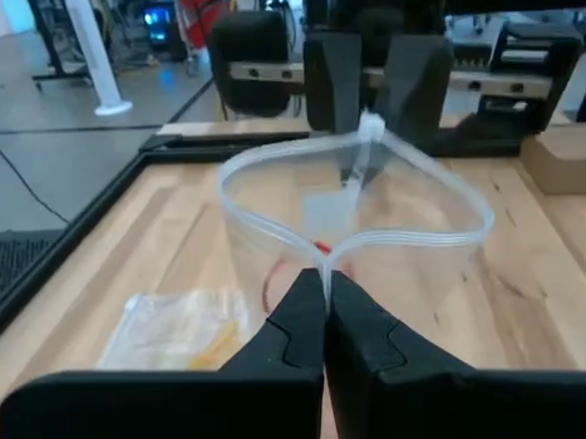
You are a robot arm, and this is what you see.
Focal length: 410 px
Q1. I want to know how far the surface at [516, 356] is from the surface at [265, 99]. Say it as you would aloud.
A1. twenty-nine centimetres

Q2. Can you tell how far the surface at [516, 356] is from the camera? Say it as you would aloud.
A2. thirty-four centimetres

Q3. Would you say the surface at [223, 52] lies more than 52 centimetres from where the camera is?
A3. no

